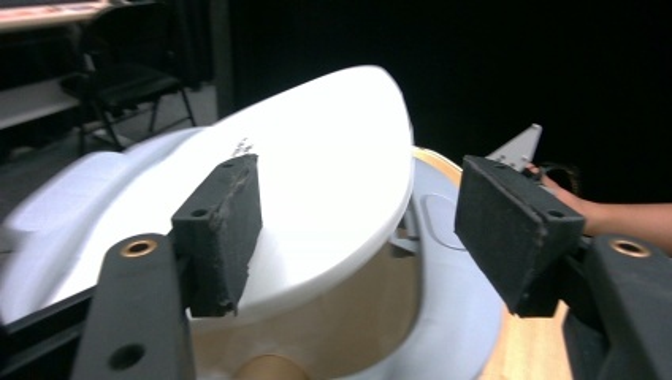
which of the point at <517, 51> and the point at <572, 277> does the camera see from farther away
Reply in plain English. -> Of the point at <517, 51> and the point at <572, 277>, the more distant from the viewpoint is the point at <517, 51>.
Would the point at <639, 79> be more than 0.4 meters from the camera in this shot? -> yep
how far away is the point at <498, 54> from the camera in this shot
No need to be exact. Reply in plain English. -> The camera sees the point at <498, 54> at a depth of 0.71 meters.
